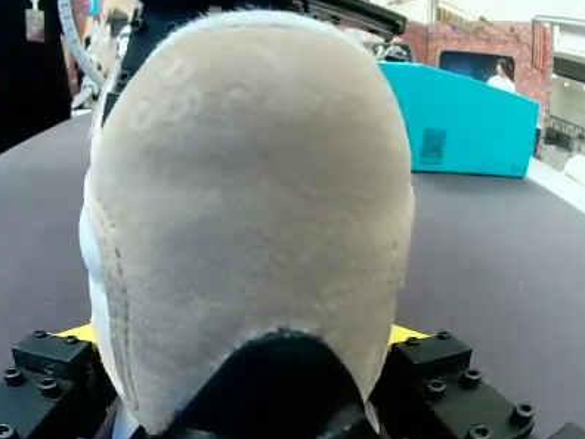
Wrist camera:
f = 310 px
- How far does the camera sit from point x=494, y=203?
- 327 mm
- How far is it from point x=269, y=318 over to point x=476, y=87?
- 452 mm
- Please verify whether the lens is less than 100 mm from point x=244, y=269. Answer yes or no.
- Yes
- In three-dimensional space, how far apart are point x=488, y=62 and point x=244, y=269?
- 6924 mm
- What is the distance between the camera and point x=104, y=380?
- 71 mm
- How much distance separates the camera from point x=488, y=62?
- 4762 mm
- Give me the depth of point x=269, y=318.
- 52 mm
